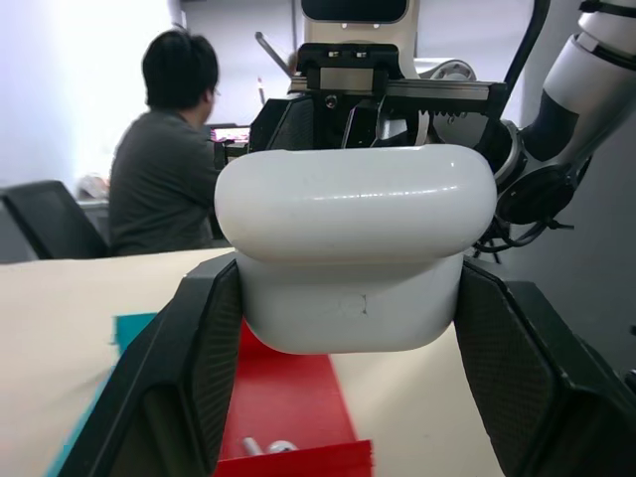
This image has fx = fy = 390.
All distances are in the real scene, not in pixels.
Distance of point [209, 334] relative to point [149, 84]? 103.0 centimeters
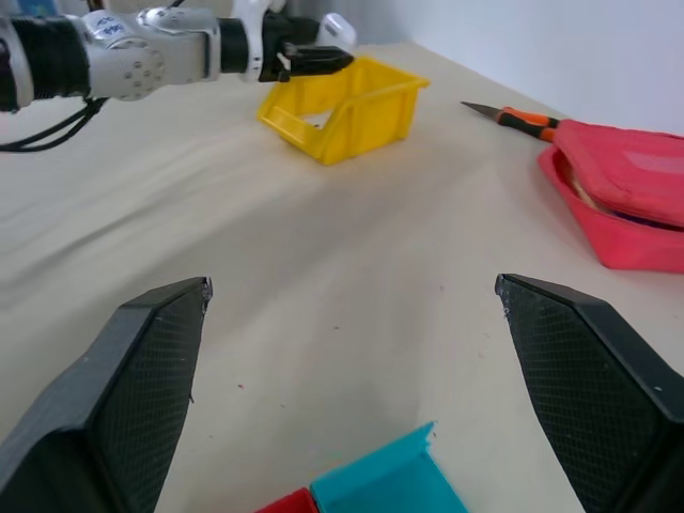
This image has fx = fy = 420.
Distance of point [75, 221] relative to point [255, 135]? 23.4 centimeters
